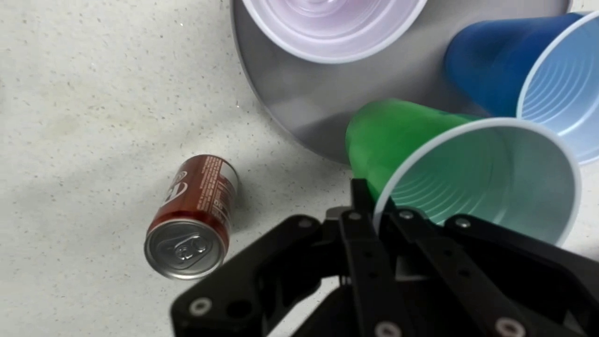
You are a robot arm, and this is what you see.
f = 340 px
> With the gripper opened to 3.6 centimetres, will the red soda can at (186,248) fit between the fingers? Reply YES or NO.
NO.
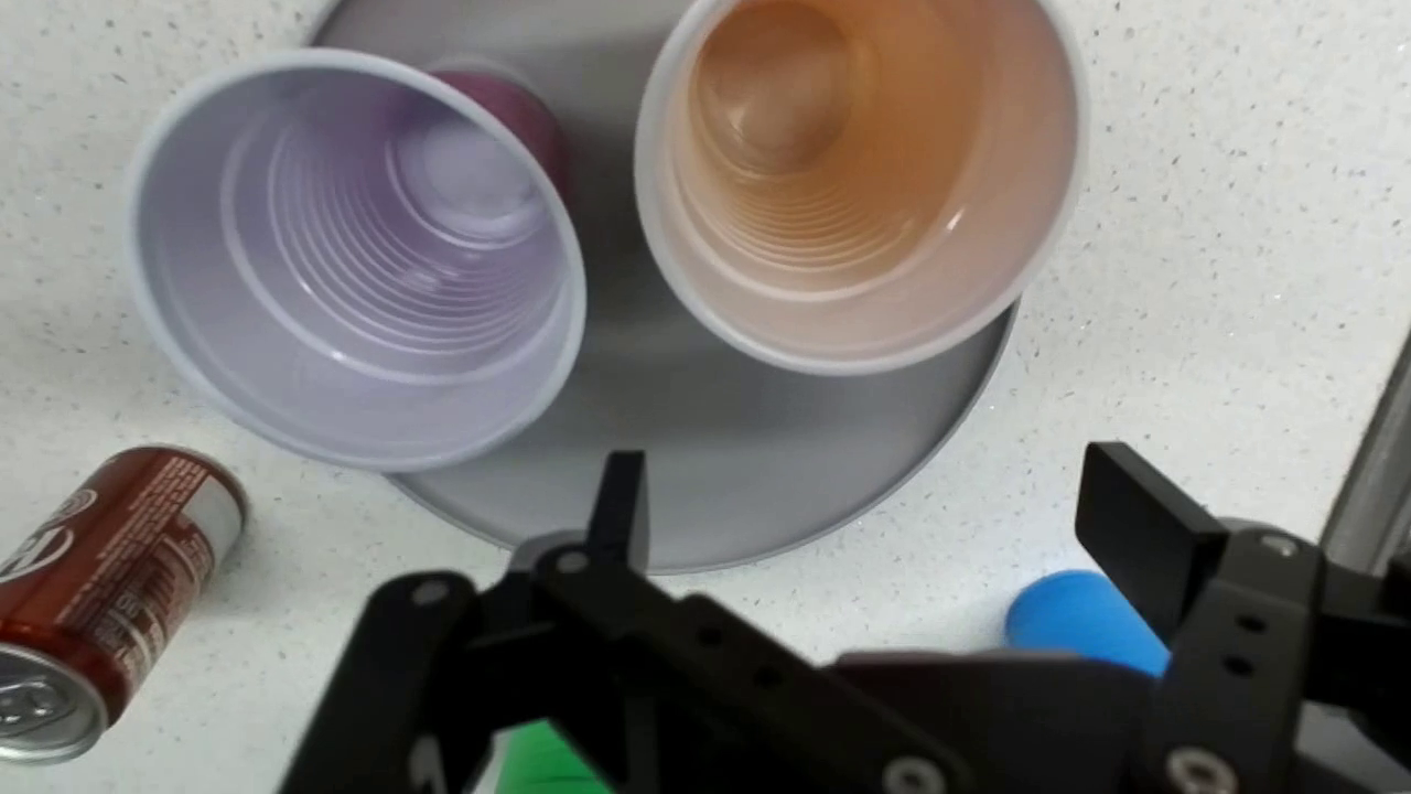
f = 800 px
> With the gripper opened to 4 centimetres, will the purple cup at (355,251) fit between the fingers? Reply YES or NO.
NO.
